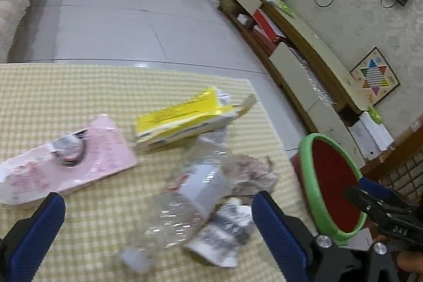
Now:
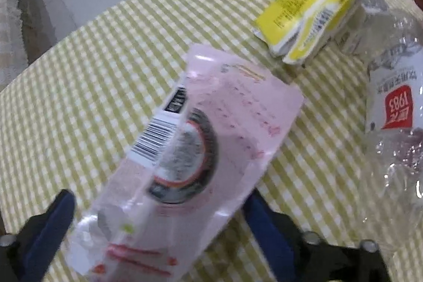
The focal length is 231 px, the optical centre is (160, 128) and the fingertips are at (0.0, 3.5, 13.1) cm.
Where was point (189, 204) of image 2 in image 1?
[64, 168]
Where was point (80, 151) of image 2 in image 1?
[17, 129]
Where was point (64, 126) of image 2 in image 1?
[15, 112]
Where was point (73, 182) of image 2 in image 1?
[5, 141]
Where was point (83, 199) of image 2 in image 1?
[5, 151]
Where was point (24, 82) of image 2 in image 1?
[8, 72]
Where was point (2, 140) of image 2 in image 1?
out of view
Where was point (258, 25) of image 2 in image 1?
[138, 120]
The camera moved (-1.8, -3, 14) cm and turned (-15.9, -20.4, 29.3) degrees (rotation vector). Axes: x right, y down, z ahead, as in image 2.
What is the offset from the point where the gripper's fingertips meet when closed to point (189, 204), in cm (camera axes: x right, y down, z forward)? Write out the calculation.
Same point in image 1: (64, 168)
Lens distortion: too large to triangulate
Depth by eye ~ 9.1 cm
Right of the camera = (x - centre x) * depth / focal length = (189 - 160) * 9.1 / 231 = 1.1 cm
Down from the camera = (y - centre y) * depth / focal length = (204 - 128) * 9.1 / 231 = 3.0 cm
Offset = (right, down, depth) - fingertips = (1.1, 3.0, 9.1) - (0.0, 3.5, 13.1) = (1.1, -0.5, -4.0) cm
Is that point where the fingertips would close? maybe
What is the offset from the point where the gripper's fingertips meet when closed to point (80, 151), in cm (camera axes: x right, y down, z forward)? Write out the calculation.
Same point in image 1: (17, 129)
Lens distortion: too large to triangulate
Depth by eye ~ 16.7 cm
Right of the camera ~ -6.0 cm
Down from the camera ~ 1.8 cm
Offset = (right, down, depth) - fingertips = (-6.0, 1.8, 16.7) - (0.0, 3.5, 13.1) = (-6.0, -1.7, 3.6) cm
Is that point where the fingertips would close? no
